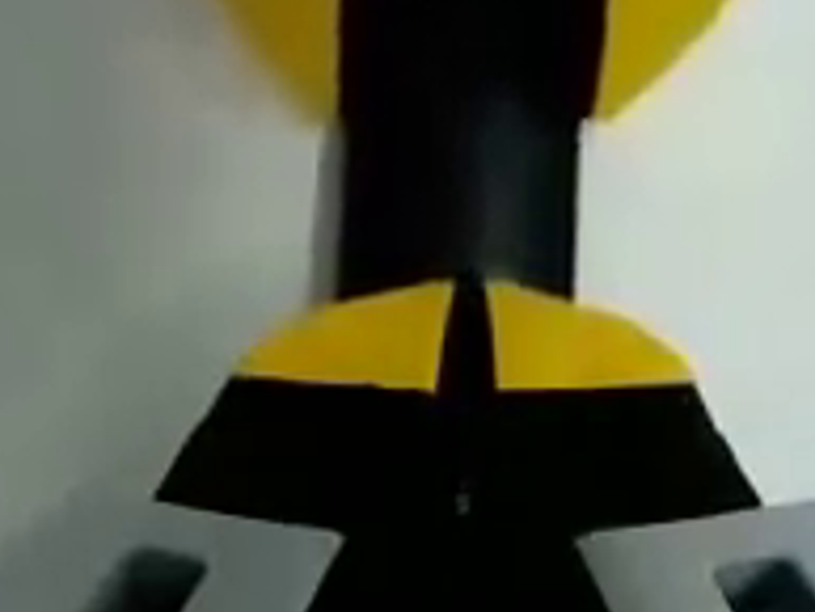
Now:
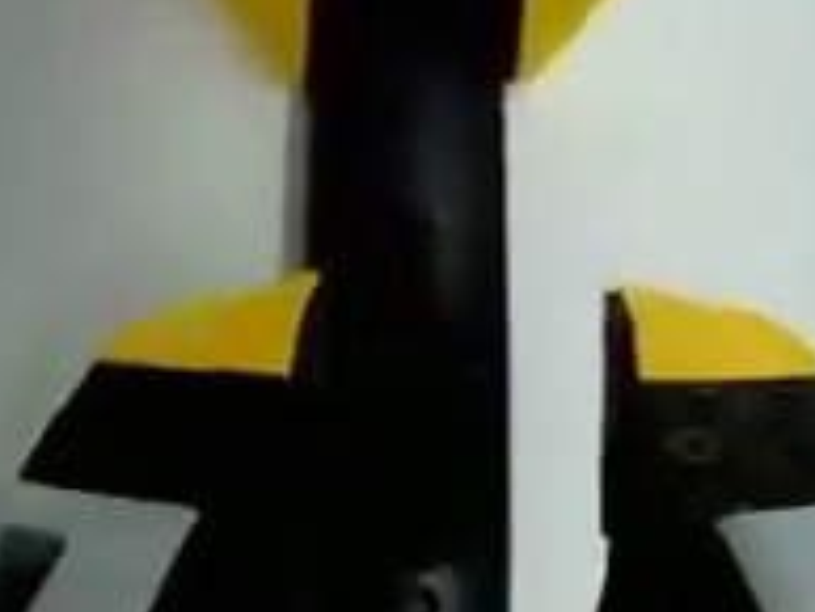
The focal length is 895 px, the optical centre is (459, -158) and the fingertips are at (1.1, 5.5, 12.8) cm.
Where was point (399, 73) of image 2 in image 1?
[451, 97]
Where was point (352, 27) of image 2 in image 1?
[393, 39]
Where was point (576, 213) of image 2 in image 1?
[661, 260]
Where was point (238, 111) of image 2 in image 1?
[265, 157]
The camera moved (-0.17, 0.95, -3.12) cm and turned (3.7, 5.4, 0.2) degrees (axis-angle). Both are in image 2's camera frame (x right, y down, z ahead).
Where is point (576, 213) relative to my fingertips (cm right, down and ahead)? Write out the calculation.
Same point in image 1: (661, 260)
Lens distortion: too large to triangulate
Estimated depth ≈ 17.4 cm
Right of the camera ≈ 2.4 cm
Down from the camera ≈ 7.7 cm
From the fingertips = (right, down, depth) - fingertips = (2.4, 7.7, 17.4) - (1.1, 5.5, 12.8) = (1.3, 2.2, 4.6) cm
Is that point where the fingertips would close? no
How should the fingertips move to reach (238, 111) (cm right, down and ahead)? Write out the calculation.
Same point in image 1: (265, 157)
Lens distortion: large, but it mostly cancels out here
Corrected for the turn = (265, 157) rotated by (-3.7, -5.4, -0.2) degrees = (170, 234)
Disparity in y = 234 - 111 = 123 px
Pixels from centre = 234 - (-158) = 392 px
Depth = (focal length * move down - pixels from centre * move ahead) / disparity = (895 * 0.95 - 392 * (-3.12)) / 123 = (850.25 - (-1223.04)) / 123 = 2073.29 / 123 = 16.9 cm
Right of the camera ≈ -4.4 cm
Down from the camera ≈ 5.4 cm
From the fingertips = (right, down, depth) - fingertips = (-4.4, 5.4, 16.9) - (1.1, 5.5, 12.8) = (-5.5, -0.1, 4.1) cm
Is that point where the fingertips would close? no
